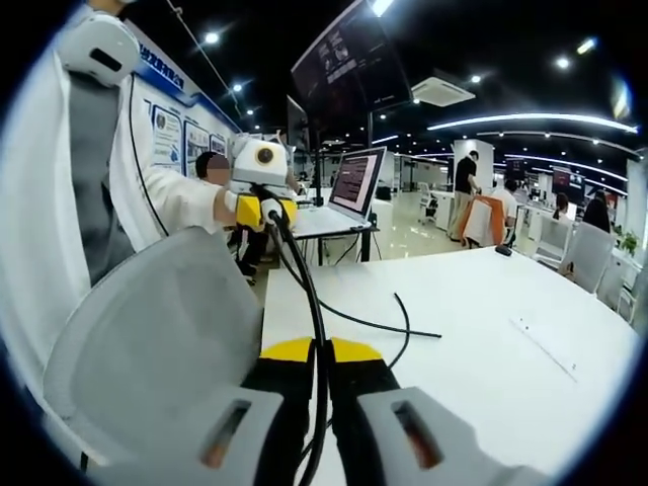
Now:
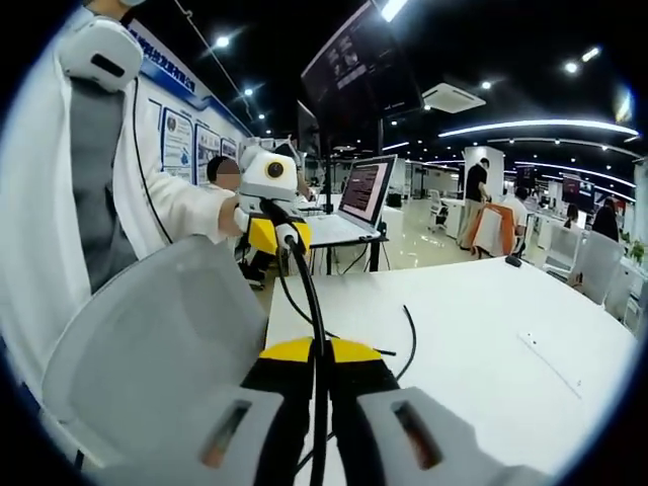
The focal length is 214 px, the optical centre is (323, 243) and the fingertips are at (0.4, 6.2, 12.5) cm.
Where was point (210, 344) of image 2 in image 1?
[207, 340]
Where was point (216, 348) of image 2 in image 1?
[213, 344]
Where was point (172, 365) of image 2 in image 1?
[172, 359]
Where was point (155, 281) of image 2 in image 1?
[153, 273]
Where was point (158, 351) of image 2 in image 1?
[158, 345]
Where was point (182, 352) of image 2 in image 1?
[181, 346]
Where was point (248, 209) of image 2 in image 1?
[237, 190]
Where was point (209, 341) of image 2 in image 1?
[206, 336]
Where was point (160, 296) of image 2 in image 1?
[158, 288]
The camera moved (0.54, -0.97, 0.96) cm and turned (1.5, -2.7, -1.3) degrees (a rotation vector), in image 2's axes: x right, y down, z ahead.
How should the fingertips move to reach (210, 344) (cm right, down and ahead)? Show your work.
Same point in image 1: (207, 340)
Lens distortion: too large to triangulate
Depth by eye: about 27.4 cm
Right of the camera: about -17.8 cm
Down from the camera: about 15.9 cm
Offset = (right, down, depth) - fingertips = (-17.8, 15.9, 27.4) - (0.4, 6.2, 12.5) = (-18.2, 9.7, 14.9) cm
Is that point where the fingertips would close? no
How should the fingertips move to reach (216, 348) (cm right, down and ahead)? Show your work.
Same point in image 1: (213, 344)
Lens distortion: too large to triangulate
Depth by eye: about 28.1 cm
Right of the camera: about -17.2 cm
Down from the camera: about 16.8 cm
Offset = (right, down, depth) - fingertips = (-17.2, 16.8, 28.1) - (0.4, 6.2, 12.5) = (-17.6, 10.6, 15.6) cm
Is that point where the fingertips would close? no
